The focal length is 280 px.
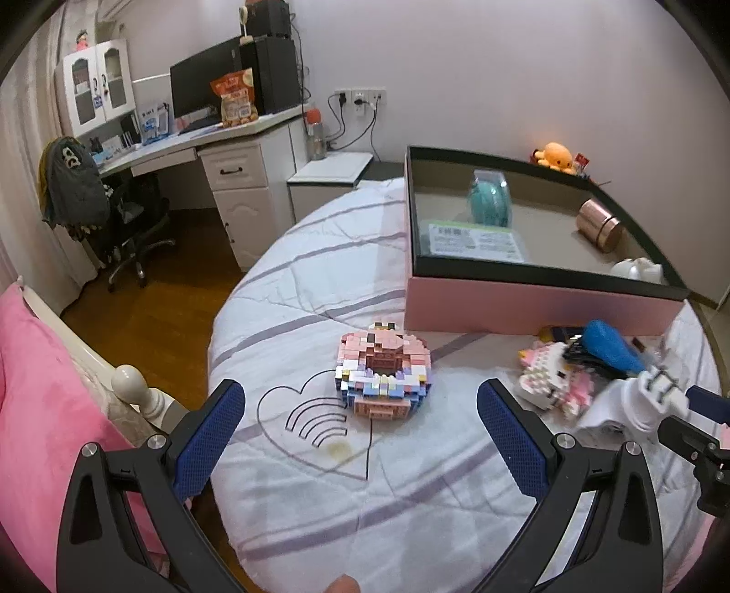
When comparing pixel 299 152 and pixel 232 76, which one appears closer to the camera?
pixel 232 76

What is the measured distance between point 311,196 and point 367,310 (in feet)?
3.48

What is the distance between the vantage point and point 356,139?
1255 mm

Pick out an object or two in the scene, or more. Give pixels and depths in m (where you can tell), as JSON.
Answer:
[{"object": "desk", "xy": [217, 136], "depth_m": 0.828}, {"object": "wooden floor", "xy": [150, 319], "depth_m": 1.147}, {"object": "pink box", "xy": [524, 301], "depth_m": 0.154}, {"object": "pink pillow", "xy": [37, 410]}, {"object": "pink brick-built donut", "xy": [384, 375], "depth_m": 0.142}, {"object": "teal case", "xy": [489, 196], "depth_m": 0.228}]

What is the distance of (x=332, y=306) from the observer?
19.7 cm

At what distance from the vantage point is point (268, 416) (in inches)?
5.51

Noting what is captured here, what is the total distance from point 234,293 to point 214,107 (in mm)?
1575

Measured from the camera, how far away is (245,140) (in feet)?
2.77

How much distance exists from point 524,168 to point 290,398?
0.37 meters

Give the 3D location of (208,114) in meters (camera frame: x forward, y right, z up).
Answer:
(1.185, -0.864, 1.070)

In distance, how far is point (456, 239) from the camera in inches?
7.67

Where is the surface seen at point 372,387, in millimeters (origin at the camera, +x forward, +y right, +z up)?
(132, 7, -42)

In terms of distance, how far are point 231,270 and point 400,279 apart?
53.55 inches

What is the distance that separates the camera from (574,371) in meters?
0.13

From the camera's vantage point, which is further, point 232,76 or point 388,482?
point 232,76

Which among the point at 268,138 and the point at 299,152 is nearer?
the point at 268,138

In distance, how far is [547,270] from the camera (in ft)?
0.45

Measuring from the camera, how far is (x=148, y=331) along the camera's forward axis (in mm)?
1097
